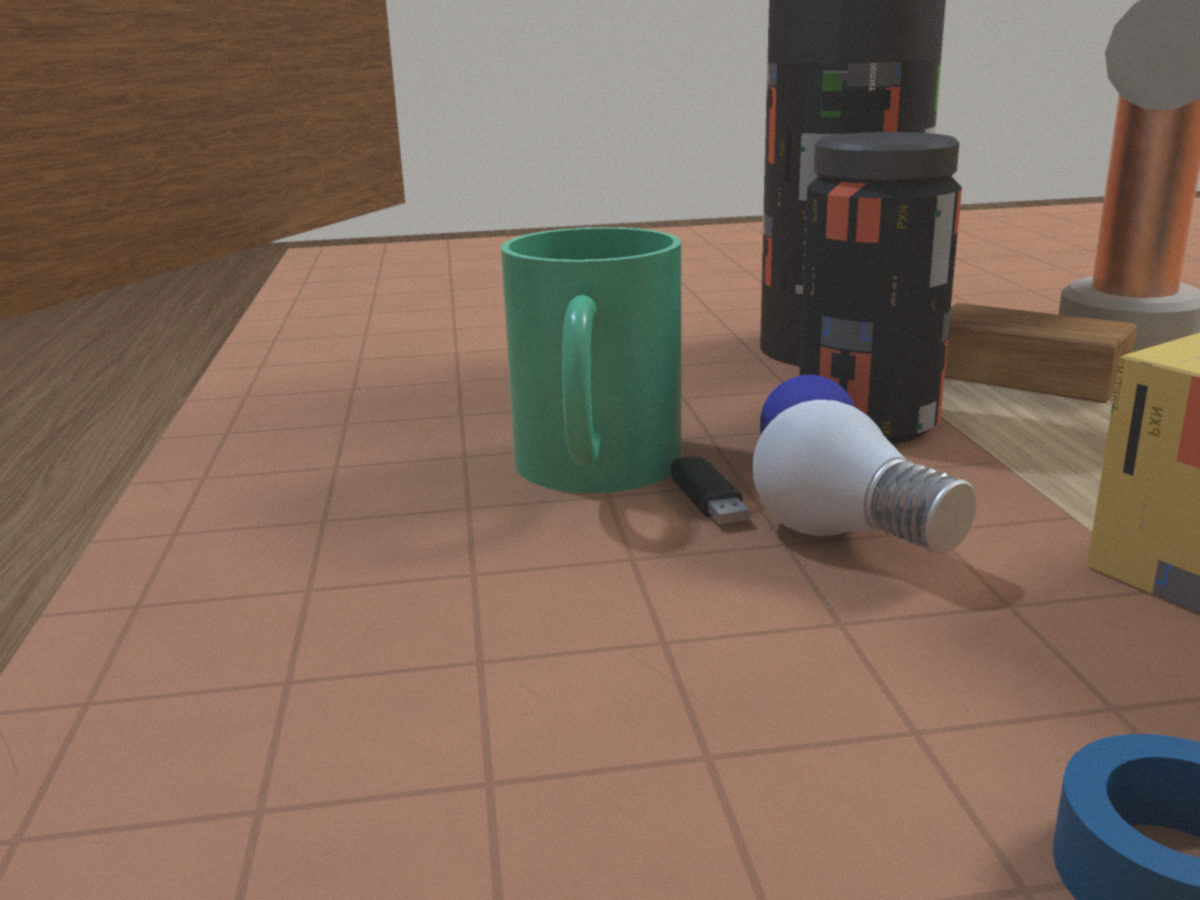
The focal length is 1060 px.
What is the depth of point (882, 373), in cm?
45.0
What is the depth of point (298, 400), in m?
0.55
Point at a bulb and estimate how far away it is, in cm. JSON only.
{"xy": [855, 480], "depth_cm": 35.4}
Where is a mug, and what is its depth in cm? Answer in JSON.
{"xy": [619, 356], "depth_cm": 40.9}
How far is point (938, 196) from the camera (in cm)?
42.7
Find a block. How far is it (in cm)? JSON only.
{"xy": [1037, 351], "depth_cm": 51.9}
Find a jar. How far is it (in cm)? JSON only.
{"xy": [882, 273], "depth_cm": 43.5}
